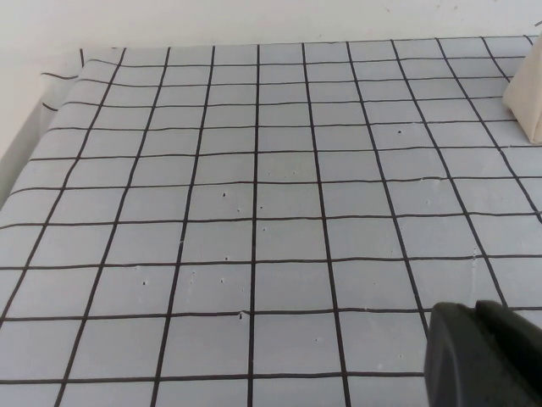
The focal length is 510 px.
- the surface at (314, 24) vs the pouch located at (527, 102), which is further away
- The surface at (314, 24)
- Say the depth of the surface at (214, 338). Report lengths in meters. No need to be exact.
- 0.28 m
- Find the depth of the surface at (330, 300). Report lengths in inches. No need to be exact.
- 12 in
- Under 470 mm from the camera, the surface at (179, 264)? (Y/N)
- Y
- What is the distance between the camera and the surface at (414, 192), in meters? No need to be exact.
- 0.36 m
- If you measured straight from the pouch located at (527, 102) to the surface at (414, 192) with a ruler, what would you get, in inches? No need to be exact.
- 5 in
